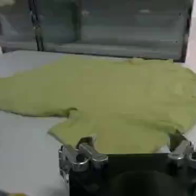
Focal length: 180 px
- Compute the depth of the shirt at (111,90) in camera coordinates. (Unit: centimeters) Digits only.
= 40.9
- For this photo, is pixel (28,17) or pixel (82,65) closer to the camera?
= pixel (82,65)
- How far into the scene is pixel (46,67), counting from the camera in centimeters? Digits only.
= 62.2
